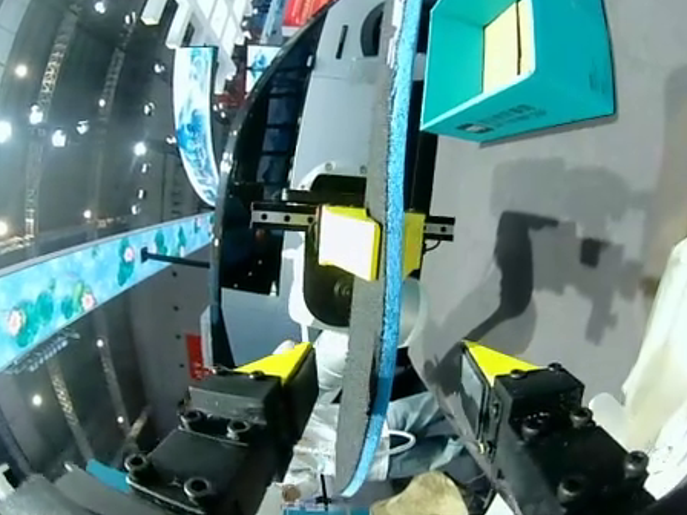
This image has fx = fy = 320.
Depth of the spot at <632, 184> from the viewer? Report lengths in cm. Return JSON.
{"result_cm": 24.6}
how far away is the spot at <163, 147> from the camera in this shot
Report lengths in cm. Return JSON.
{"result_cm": 622.8}
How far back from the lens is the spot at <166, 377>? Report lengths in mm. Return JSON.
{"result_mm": 6591}
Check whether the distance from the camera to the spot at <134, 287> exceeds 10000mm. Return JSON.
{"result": false}
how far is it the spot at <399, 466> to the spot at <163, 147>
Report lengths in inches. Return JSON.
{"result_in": 290.9}
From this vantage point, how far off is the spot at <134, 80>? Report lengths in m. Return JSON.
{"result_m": 4.799}
